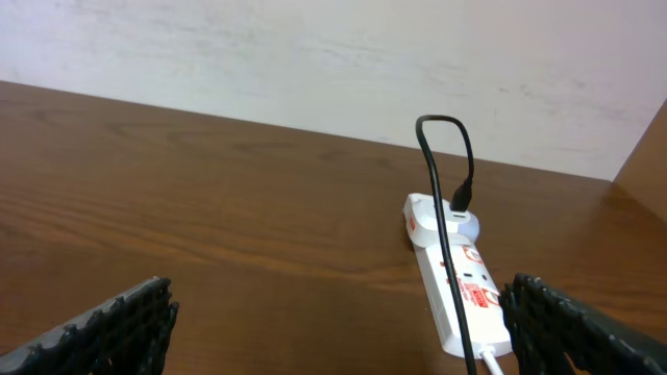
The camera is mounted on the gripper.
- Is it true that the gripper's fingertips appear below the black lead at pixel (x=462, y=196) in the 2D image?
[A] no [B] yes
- [B]
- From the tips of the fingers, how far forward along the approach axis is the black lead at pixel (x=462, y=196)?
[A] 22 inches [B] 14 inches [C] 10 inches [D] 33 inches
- [C]
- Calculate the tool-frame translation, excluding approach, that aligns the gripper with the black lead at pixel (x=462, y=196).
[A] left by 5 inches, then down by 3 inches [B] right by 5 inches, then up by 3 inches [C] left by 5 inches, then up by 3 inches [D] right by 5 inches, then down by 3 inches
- [D]
